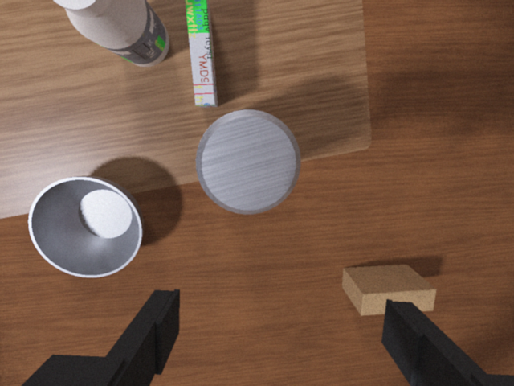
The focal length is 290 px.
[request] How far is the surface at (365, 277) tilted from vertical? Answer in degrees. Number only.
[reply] 0
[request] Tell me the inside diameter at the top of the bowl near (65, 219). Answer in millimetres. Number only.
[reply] 90
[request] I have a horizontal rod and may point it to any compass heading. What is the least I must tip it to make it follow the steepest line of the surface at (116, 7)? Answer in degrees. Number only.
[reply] 69
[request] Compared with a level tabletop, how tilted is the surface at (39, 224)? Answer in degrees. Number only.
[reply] 80
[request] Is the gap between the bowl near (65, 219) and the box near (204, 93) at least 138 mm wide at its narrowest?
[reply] No.
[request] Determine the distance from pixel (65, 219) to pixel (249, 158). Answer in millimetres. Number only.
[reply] 216
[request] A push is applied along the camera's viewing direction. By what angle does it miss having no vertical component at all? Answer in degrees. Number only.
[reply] 74
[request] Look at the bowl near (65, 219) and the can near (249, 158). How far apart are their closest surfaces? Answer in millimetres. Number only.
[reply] 74
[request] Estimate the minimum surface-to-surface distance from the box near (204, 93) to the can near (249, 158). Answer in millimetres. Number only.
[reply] 11
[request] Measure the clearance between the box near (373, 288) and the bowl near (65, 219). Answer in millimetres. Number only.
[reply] 220
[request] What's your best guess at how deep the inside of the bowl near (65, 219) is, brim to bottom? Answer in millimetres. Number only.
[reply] 41
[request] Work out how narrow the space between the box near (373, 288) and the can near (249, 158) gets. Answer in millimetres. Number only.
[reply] 152
